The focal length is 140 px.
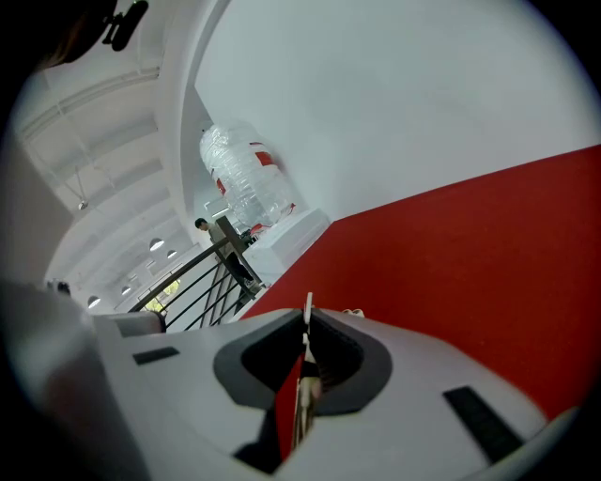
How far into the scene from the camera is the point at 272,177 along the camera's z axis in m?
0.478

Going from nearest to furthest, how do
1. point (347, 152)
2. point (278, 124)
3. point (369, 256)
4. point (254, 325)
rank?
point (254, 325) → point (369, 256) → point (347, 152) → point (278, 124)

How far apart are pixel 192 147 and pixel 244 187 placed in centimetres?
178.7

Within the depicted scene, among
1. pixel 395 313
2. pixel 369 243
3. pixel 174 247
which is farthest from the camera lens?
pixel 174 247

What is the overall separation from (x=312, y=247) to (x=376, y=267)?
25.4 cm

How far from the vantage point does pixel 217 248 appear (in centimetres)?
167.7

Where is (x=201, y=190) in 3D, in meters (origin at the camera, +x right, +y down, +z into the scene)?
(-3.165, -1.508, 3.749)

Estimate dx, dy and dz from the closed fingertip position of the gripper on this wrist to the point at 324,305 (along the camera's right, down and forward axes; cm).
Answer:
(3.9, 4.7, 9.0)

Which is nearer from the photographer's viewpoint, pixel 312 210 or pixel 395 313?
pixel 395 313

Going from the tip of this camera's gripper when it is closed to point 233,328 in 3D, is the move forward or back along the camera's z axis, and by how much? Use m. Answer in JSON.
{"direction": "back", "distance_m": 0.044}

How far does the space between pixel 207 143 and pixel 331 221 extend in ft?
1.872

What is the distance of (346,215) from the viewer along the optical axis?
1.713 ft

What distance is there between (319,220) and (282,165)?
287mm

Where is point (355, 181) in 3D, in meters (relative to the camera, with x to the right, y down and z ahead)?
(0.172, -0.185, 0.428)

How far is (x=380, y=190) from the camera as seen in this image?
39.4 cm

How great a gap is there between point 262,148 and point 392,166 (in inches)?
17.14

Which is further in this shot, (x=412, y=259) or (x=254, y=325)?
(x=412, y=259)

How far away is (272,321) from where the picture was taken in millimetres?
78

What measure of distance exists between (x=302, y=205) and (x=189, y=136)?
1706 mm

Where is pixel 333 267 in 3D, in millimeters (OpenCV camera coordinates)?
(62, 58, 278)

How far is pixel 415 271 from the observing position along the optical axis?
152 mm

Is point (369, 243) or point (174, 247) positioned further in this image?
point (174, 247)

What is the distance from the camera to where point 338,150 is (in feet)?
1.317

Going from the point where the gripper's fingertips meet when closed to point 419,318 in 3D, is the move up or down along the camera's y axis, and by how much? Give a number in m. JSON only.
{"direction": "down", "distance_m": 0.024}

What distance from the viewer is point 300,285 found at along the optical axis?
28.6 centimetres

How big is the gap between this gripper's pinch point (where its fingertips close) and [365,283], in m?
0.130

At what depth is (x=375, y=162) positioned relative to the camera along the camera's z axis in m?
0.358
